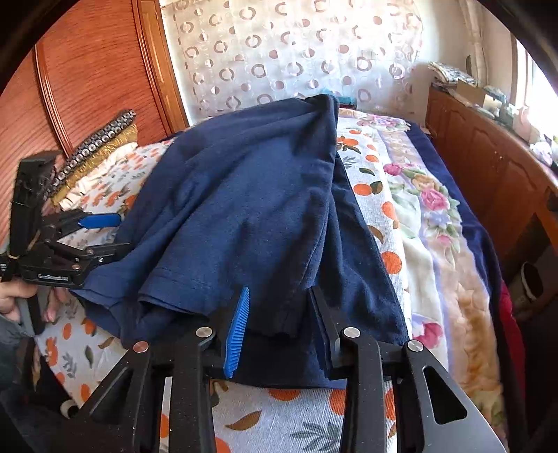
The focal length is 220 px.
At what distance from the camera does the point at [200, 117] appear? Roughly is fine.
204 centimeters
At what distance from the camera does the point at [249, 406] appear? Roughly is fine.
10 centimeters
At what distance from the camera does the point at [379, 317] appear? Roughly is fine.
12 centimeters
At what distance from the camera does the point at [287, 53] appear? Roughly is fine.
137 centimeters
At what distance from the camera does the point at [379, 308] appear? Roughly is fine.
12 centimeters
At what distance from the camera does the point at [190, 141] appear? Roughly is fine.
23 centimeters
